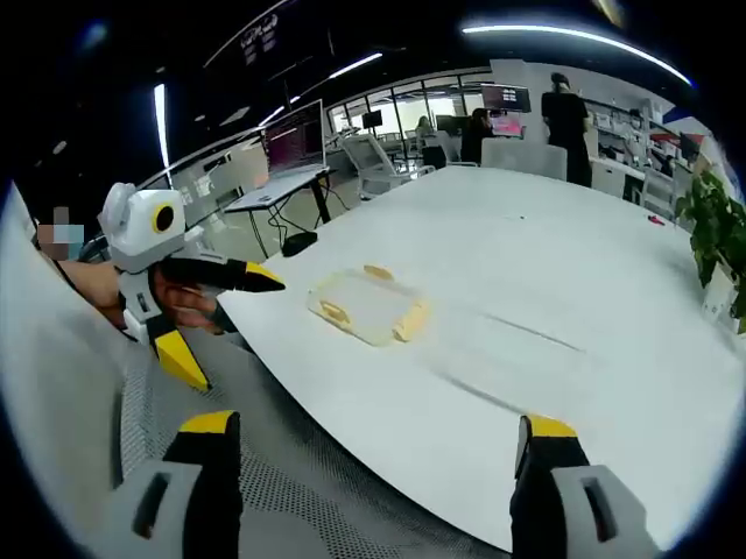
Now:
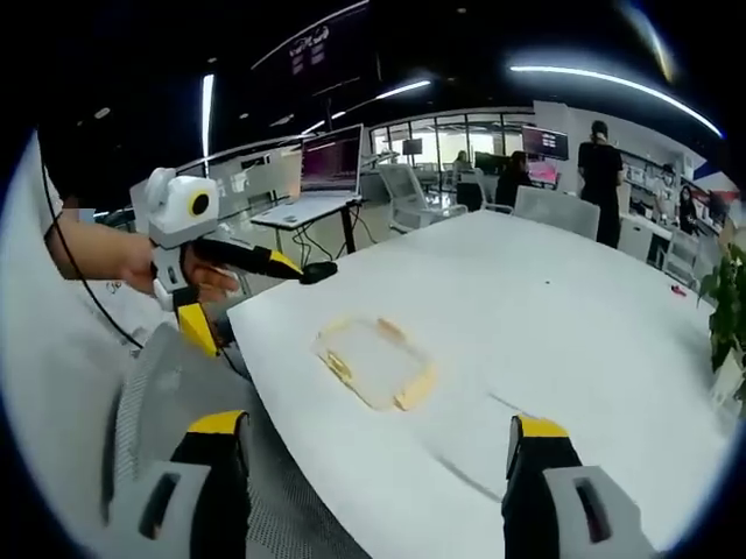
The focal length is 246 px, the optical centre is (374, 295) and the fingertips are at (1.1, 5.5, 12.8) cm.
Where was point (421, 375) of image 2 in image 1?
[415, 308]
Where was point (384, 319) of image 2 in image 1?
[370, 266]
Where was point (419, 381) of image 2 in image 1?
[414, 314]
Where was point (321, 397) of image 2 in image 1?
[321, 347]
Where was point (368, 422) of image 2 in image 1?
[370, 358]
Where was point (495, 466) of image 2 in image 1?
[500, 376]
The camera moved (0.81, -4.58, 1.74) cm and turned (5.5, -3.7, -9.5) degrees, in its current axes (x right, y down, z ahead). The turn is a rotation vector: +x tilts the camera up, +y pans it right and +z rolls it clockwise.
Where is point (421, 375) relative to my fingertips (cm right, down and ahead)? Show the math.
In image 1: (415, 308)
Lens distortion: too large to triangulate
Depth: about 31.3 cm
Right of the camera: about 6.3 cm
Down from the camera: about 10.7 cm
Offset = (right, down, depth) - fingertips = (6.3, 10.7, 31.3) - (1.1, 5.5, 12.8) = (5.2, 5.2, 18.5) cm
Between the fingers? no
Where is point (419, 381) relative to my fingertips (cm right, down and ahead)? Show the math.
In image 1: (414, 314)
Lens distortion: too large to triangulate
Depth: about 30.5 cm
Right of the camera: about 5.9 cm
Down from the camera: about 11.2 cm
Offset = (right, down, depth) - fingertips = (5.9, 11.2, 30.5) - (1.1, 5.5, 12.8) = (4.8, 5.7, 17.7) cm
Between the fingers? no
